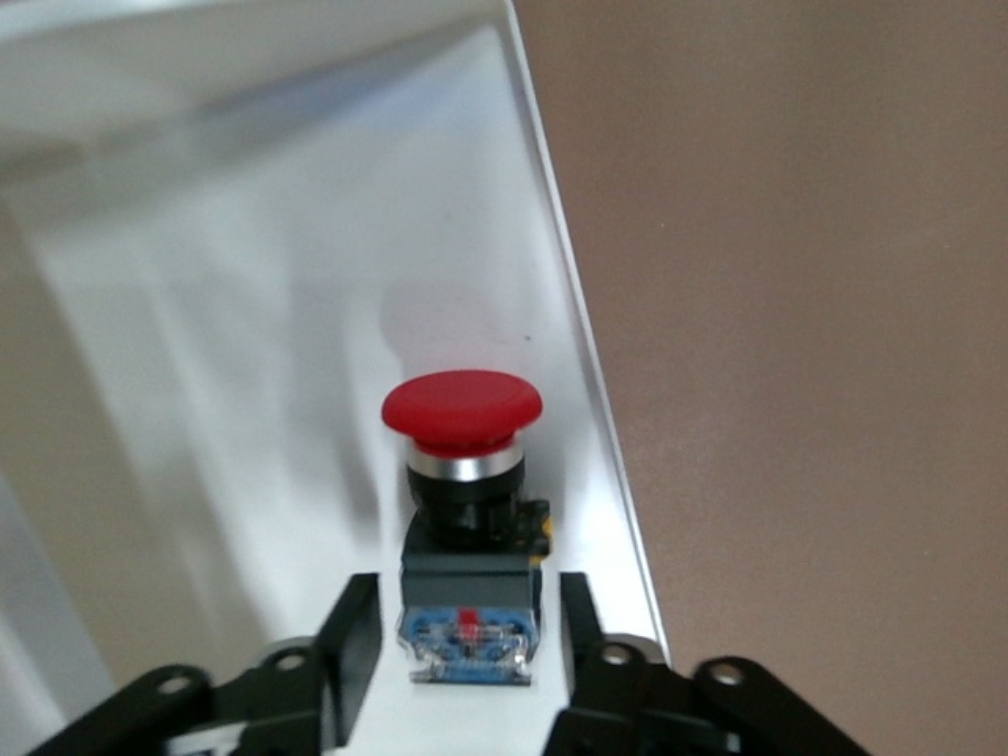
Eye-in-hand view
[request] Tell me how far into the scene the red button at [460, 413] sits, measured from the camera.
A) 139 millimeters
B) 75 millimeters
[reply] A
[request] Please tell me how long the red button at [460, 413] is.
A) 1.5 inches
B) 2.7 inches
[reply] A
